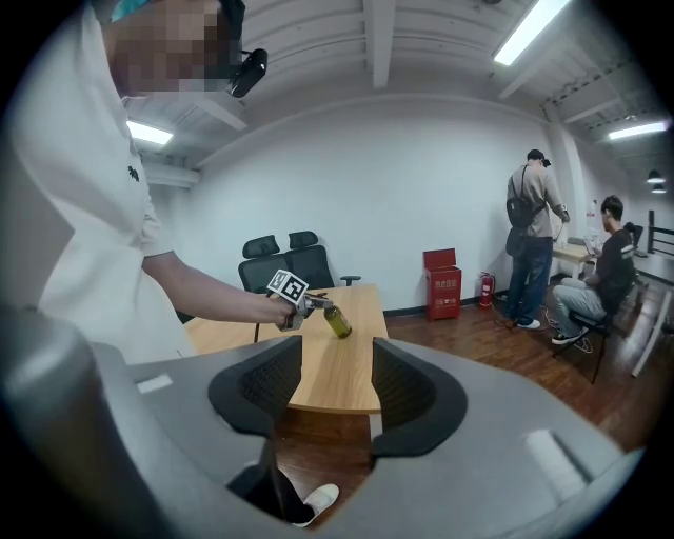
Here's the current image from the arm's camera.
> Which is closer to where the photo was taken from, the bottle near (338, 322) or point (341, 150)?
the bottle near (338, 322)
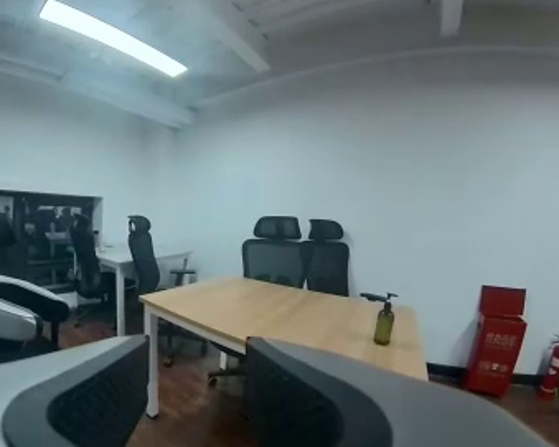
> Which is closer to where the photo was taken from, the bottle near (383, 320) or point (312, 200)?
the bottle near (383, 320)
